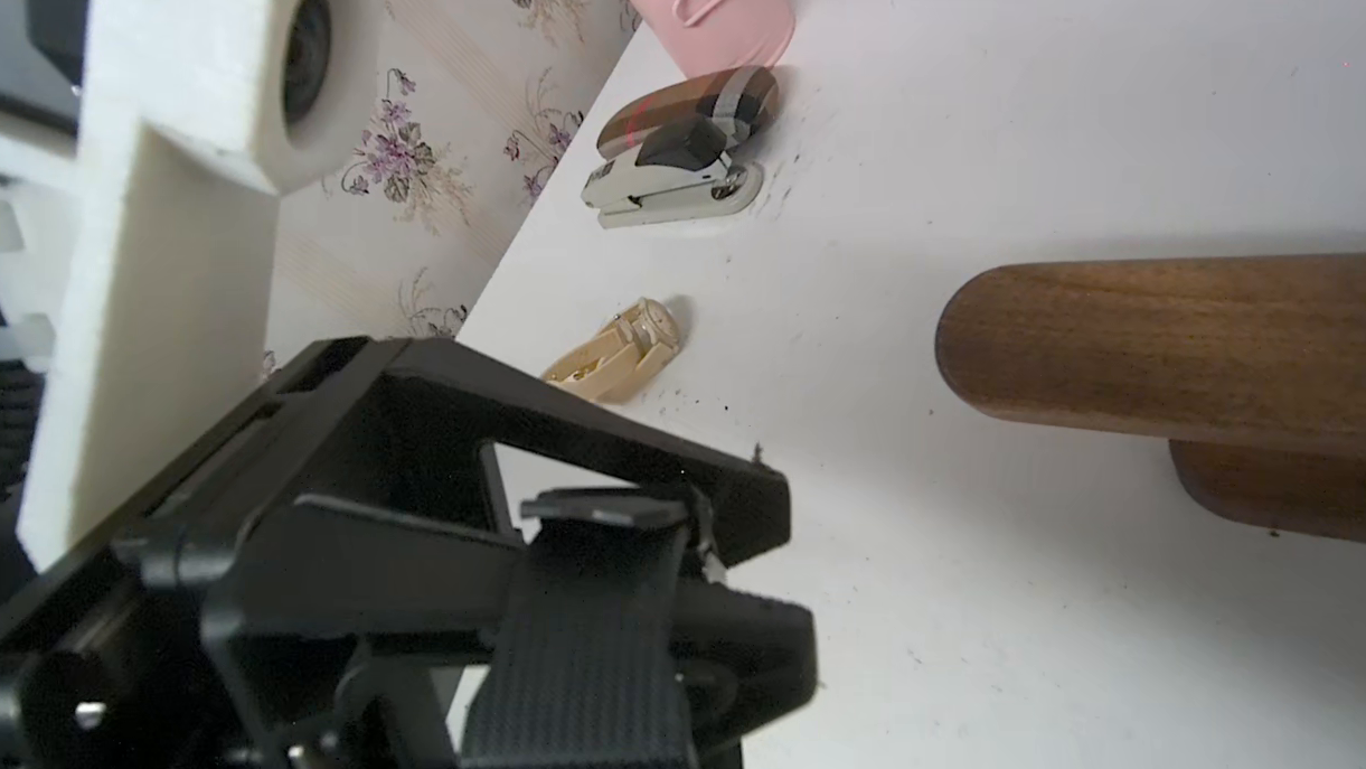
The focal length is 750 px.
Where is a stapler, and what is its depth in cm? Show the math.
Pixel: (672, 180)
Edge pixels: (665, 123), (676, 220)
Apparent size = sqrt((676 - 665)**2 + (220 - 123)**2) = 98 px
Actual size ~ 6.8 cm
Distance from the camera = focal length * actual size / apparent size = 750 * 6.8 / 98 = 52.0 cm
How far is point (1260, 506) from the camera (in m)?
0.254
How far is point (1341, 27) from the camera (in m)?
0.317
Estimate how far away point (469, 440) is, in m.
0.146
